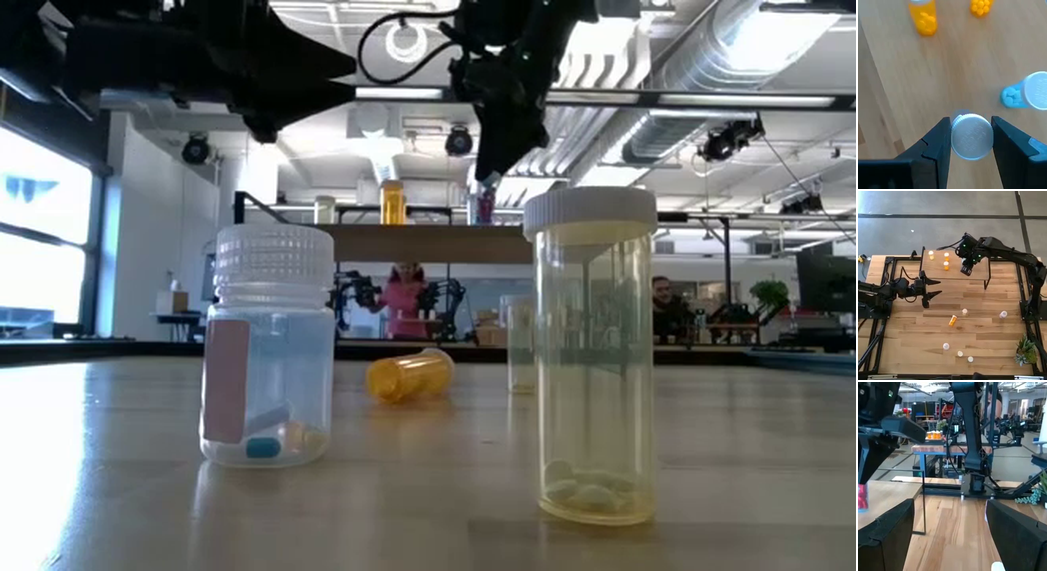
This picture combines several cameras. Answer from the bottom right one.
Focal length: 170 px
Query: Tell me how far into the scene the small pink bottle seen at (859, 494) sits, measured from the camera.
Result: About 25.8 cm from the camera.
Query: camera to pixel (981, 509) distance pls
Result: Approximately 58.1 cm.
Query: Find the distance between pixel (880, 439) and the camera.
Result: About 22.9 cm from the camera.
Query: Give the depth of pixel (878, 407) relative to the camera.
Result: It's roughly 22.1 cm from the lens.
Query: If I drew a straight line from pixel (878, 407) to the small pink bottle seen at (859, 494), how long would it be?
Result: Looks like 13.6 cm.
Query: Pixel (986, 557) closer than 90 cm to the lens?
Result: Yes
